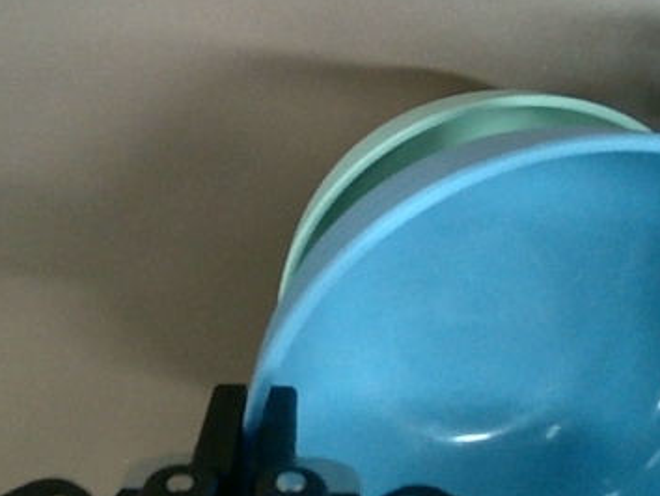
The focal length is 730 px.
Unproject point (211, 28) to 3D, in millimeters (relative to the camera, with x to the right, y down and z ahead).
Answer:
(-38, -70, 223)

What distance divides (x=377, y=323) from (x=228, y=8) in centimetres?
10.8

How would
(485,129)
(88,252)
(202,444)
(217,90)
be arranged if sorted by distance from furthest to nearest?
(88,252) → (217,90) → (485,129) → (202,444)

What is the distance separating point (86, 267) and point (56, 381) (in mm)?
52

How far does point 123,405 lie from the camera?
286 mm

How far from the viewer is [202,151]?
9.51 inches

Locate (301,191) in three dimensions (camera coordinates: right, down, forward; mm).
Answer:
(-10, -20, 252)

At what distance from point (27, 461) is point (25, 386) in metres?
0.037

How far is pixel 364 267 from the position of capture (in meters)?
0.187

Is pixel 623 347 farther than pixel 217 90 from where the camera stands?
No

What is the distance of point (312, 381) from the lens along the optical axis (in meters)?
0.189

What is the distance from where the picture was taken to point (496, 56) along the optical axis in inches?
9.38

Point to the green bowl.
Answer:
(442, 142)

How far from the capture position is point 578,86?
0.808 feet

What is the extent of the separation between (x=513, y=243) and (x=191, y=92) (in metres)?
0.113

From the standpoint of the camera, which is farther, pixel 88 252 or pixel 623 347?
pixel 88 252

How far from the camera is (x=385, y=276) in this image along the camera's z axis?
0.190m

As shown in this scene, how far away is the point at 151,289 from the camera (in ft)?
0.866
